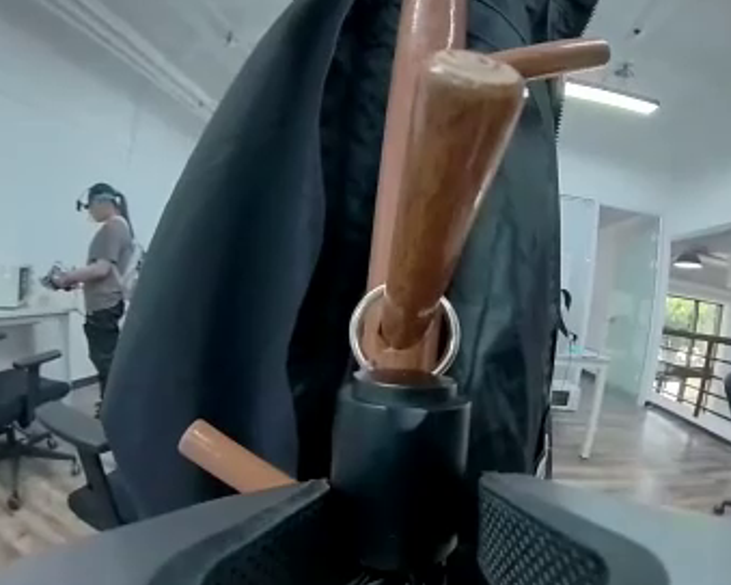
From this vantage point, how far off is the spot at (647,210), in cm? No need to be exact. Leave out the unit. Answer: 307
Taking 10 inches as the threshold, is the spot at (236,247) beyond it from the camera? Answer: no
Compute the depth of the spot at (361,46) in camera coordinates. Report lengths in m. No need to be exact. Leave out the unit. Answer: 0.16
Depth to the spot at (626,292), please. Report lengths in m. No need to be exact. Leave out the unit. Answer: 3.45
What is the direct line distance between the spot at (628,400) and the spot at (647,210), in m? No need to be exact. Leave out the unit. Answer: 2.41
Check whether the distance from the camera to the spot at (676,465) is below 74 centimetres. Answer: no
